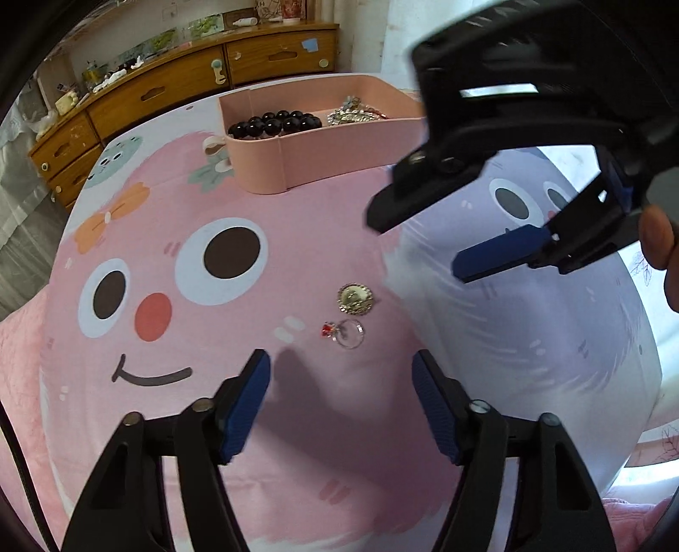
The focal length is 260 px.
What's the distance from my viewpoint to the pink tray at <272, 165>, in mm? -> 166 mm
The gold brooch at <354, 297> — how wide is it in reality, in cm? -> 2.1 cm
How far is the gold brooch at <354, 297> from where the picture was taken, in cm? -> 15.1 cm
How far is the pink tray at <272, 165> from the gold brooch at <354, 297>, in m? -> 0.109 m
